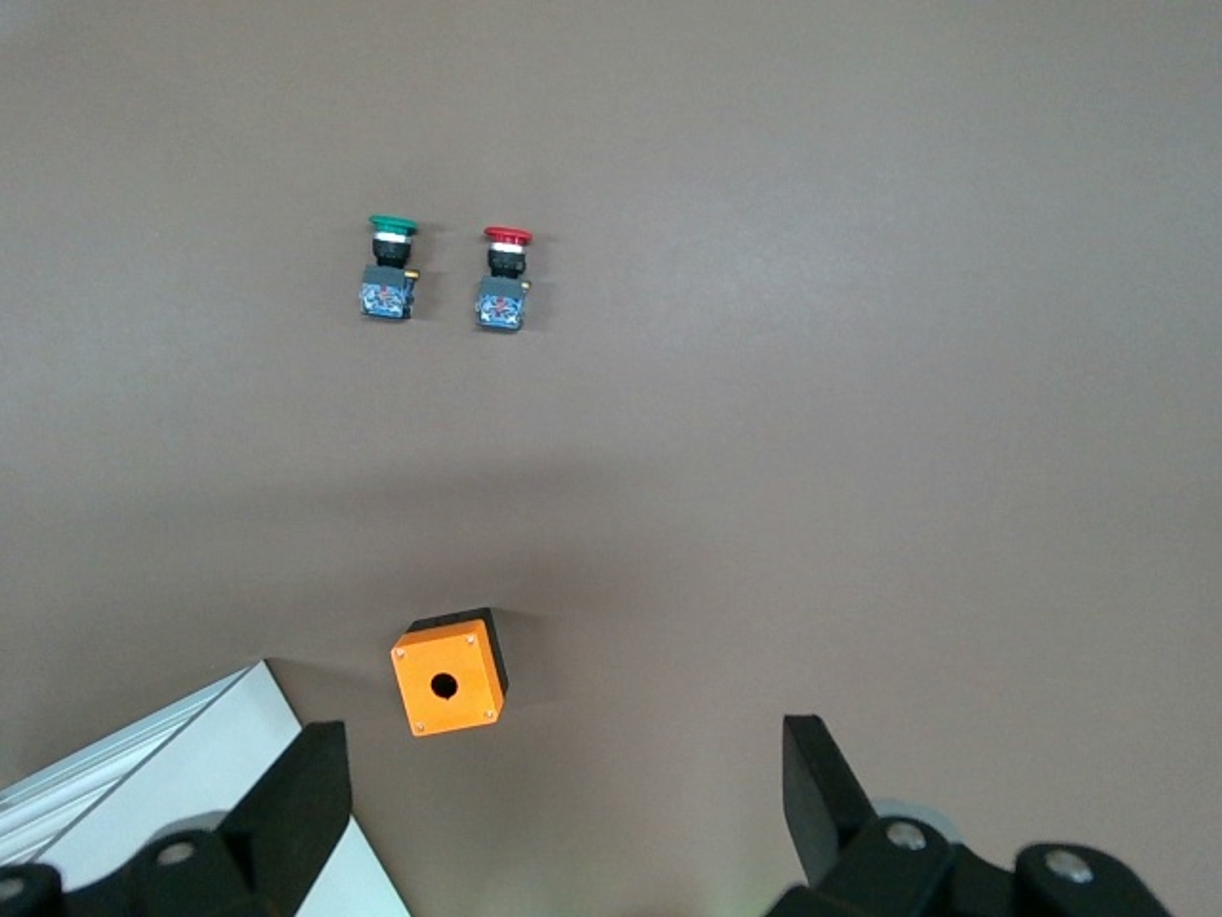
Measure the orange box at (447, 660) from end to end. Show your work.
Physical span ≈ 9.2 cm
Edges: (439, 618), (461, 729)
Apparent span = √((461 - 439)² + (729 - 618)²) = 113 px
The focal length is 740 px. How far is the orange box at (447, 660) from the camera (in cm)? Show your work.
Distance from the camera = focal length × physical span / apparent span = 740 × 9.2 / 113 = 60.2 cm
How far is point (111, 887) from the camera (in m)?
0.104
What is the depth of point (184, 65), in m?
0.586
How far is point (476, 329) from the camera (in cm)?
61.5
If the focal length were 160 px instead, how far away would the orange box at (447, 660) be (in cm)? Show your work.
Distance from the camera = focal length × physical span / apparent span = 160 × 9.2 / 113 = 13.0 cm
